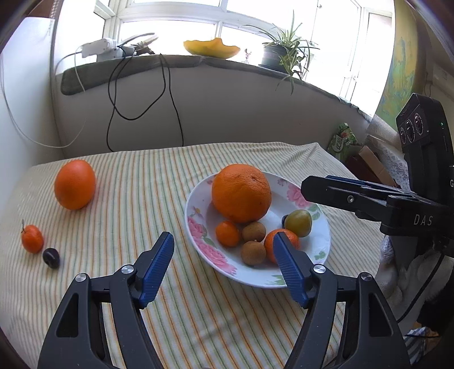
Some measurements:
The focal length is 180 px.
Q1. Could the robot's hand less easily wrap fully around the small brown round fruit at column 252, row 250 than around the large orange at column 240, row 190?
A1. No.

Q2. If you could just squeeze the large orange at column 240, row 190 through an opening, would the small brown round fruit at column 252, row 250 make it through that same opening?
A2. Yes.

